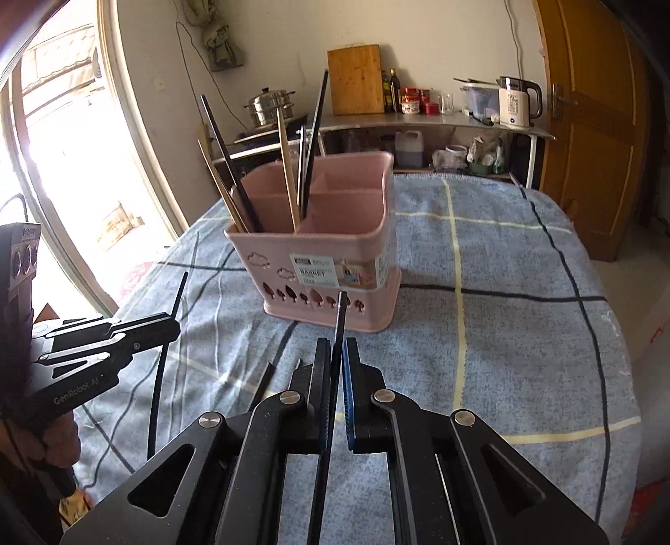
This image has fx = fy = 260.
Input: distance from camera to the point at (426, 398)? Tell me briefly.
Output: In camera coordinates, the point at (426, 398) has a depth of 18.3 cm.
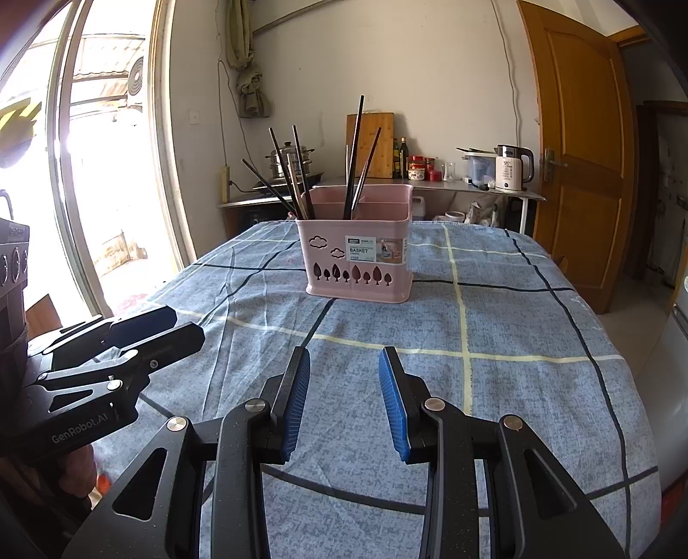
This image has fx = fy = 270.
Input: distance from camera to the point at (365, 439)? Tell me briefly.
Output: In camera coordinates, the point at (365, 439) has a depth of 17.8 cm.
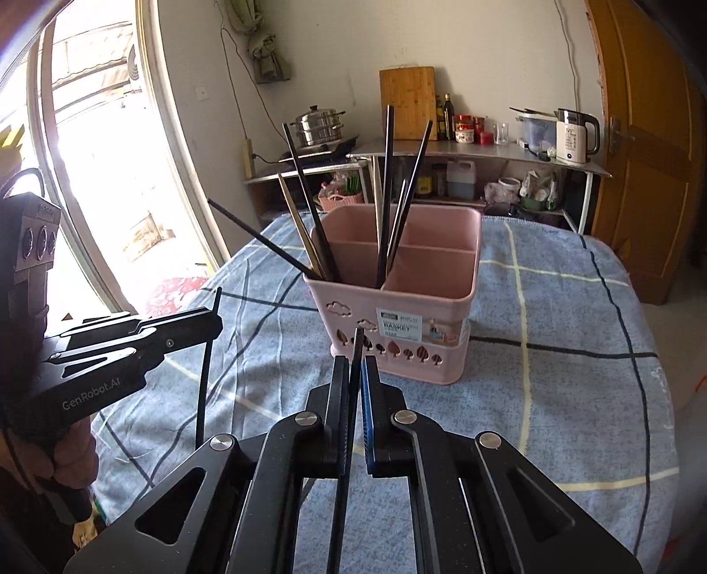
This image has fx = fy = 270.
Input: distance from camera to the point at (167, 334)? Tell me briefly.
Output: In camera coordinates, the point at (167, 334) has a depth of 12.6 cm.
